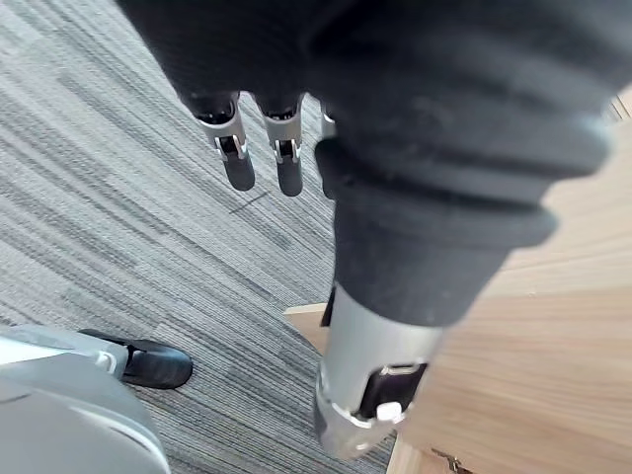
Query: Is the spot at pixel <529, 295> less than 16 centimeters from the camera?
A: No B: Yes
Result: A
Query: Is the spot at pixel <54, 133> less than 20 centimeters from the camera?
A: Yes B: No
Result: B
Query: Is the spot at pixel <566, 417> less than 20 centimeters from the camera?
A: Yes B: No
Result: B
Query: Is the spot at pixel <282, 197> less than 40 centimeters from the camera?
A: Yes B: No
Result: B
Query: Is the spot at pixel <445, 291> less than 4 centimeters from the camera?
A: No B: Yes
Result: A
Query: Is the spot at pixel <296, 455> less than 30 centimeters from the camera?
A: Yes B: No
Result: B
